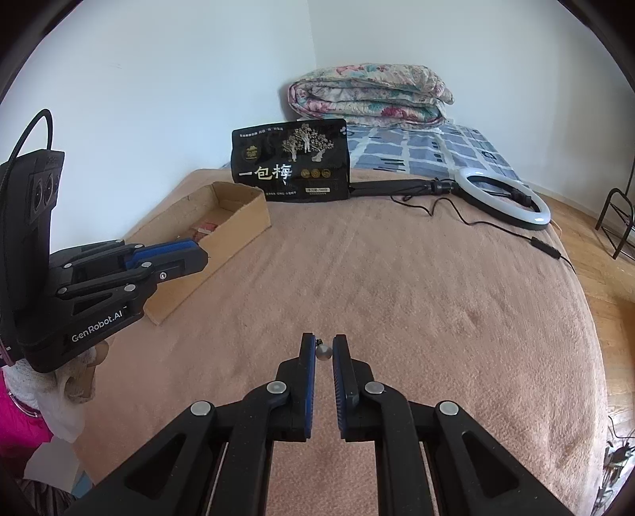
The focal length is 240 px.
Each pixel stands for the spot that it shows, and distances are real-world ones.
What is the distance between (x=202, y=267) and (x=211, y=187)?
1.126 ft

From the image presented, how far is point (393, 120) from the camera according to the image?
2.908ft

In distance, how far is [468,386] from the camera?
0.599 ft

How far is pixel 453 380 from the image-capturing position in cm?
18.9

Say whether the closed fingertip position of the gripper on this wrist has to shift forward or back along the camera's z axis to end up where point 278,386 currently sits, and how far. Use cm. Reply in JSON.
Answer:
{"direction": "back", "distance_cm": 5.6}

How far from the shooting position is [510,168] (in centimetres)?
60.1

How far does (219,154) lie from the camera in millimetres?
728

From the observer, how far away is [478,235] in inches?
13.10

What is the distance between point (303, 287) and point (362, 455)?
19.7 centimetres

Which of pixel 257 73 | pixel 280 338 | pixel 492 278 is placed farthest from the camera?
pixel 257 73

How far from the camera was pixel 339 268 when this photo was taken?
12.26 inches

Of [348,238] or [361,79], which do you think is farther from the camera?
[361,79]

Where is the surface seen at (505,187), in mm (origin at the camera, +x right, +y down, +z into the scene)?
(475, -224, 459)

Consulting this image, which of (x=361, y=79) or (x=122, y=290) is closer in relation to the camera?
(x=122, y=290)

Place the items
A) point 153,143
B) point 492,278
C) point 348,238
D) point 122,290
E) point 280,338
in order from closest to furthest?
point 122,290
point 280,338
point 492,278
point 348,238
point 153,143

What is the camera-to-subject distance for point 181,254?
0.15m

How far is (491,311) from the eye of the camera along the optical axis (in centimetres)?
23.5

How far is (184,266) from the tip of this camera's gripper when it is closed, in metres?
0.10

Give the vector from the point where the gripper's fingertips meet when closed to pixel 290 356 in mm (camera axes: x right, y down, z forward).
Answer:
(-29, 44, 102)

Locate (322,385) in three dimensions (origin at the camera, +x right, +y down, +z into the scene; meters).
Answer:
(0.004, 0.100, 0.207)

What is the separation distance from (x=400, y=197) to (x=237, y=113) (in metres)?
0.72

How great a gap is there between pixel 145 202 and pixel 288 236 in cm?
46.8

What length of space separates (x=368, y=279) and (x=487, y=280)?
0.17 meters

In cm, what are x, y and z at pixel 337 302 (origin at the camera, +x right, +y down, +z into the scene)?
(2.1, 3.1, 27.3)

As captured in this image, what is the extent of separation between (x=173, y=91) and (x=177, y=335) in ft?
2.24

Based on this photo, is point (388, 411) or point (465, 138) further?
point (465, 138)

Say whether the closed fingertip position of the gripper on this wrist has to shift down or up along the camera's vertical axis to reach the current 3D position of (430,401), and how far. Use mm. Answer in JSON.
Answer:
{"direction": "down", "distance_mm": 77}
